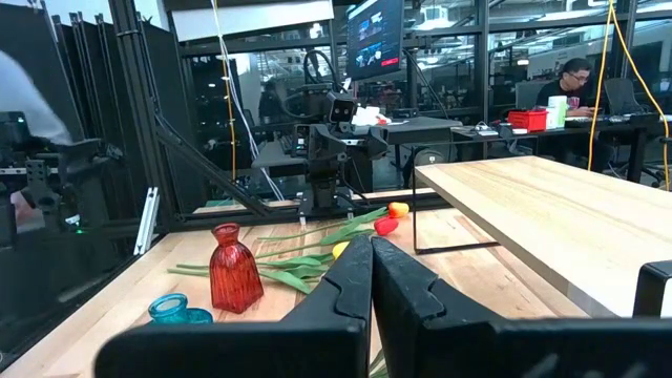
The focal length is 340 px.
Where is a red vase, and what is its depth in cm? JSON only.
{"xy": [236, 290], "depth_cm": 44.7}
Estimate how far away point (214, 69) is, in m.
3.555
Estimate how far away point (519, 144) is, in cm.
258.2
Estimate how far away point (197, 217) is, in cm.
81.3
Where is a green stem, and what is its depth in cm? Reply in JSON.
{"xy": [330, 226], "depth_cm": 73.4}
